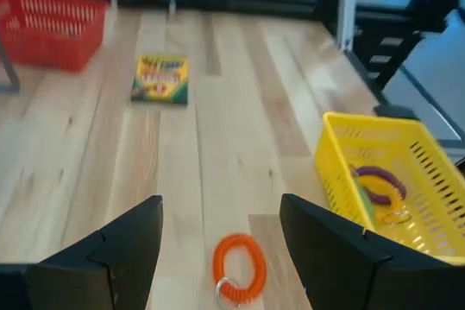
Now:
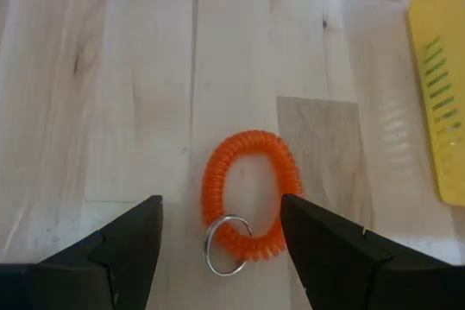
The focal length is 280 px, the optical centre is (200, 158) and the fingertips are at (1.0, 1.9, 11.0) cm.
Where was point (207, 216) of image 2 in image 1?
[216, 280]
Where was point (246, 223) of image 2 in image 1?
[237, 281]
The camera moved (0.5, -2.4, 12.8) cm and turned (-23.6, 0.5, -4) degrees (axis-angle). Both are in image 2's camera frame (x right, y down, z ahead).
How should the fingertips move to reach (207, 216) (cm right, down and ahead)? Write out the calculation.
Same point in image 1: (216, 280)
Lens distortion: small
With the camera's turn undone = (216, 280) rotated by (23.6, -0.5, 4) degrees = (208, 158)
Disparity in y = 158 - 216 = -58 px
Pixels from centre = 158 - 158 = 0 px
Depth = (focal length * move down - pixels from centre * move ahead) / disparity = (280 * (-2.4) - 0 * 12.8) / (-58) = (-672 - 0) / (-58) = -672 / (-58) = 11.6 cm
Right of the camera = (x - centre x) * depth / focal length = (207 - 200) * 11.6 / 280 = 0.3 cm
Down from the camera = (y - centre y) * depth / focal length = (216 - 158) * 11.6 / 280 = 2.4 cm
From the fingertips = (right, down, depth) - fingertips = (0.3, 2.4, 11.6) - (1.0, 1.9, 11.0) = (-0.7, 0.5, 0.6) cm
Between the fingers? yes
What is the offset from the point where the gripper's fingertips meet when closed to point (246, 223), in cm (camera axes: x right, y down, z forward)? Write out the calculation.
Same point in image 1: (237, 281)
Lens distortion: small
With the camera's turn undone = (237, 281) rotated by (23.6, -0.5, 4) degrees = (227, 161)
Disparity in y = 161 - 223 = -62 px
Pixels from centre = 161 - 158 = 3 px
Depth = (focal length * move down - pixels from centre * move ahead) / disparity = (280 * (-2.4) - 3 * 12.8) / (-62) = (-672 - 38.4) / (-62) = -710.4 / (-62) = 11.5 cm
Right of the camera = (x - centre x) * depth / focal length = (246 - 200) * 11.5 / 280 = 1.9 cm
Down from the camera = (y - centre y) * depth / focal length = (223 - 158) * 11.5 / 280 = 2.7 cm
From the fingertips = (right, down, depth) - fingertips = (1.9, 2.7, 11.5) - (1.0, 1.9, 11.0) = (0.9, 0.8, 0.5) cm
Between the fingers? yes
